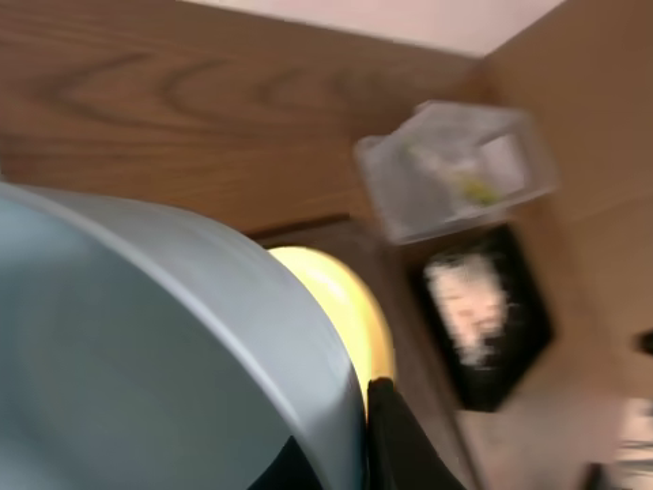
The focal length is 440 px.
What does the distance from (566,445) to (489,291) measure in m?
0.261

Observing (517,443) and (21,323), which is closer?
(21,323)

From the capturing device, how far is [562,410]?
0.654 meters

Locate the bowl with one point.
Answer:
(120, 342)

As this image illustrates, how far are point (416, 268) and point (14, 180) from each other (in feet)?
1.297

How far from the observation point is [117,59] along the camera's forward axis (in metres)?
0.372

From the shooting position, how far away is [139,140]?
35.9cm

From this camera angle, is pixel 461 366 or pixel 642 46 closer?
pixel 461 366

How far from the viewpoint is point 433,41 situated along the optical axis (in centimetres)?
77.5

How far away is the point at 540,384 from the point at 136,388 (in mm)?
650

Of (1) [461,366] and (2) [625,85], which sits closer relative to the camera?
(1) [461,366]

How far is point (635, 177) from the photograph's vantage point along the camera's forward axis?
2.688 ft

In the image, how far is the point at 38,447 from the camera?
5.50 inches

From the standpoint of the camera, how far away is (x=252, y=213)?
40.5 centimetres

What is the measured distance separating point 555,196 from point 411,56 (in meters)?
0.452

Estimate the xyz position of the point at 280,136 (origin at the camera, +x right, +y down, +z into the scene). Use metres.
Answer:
(-0.046, -0.112, 0.463)

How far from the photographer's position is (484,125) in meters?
0.657

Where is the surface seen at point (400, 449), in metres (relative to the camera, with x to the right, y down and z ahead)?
(0.011, 0.030, 0.063)
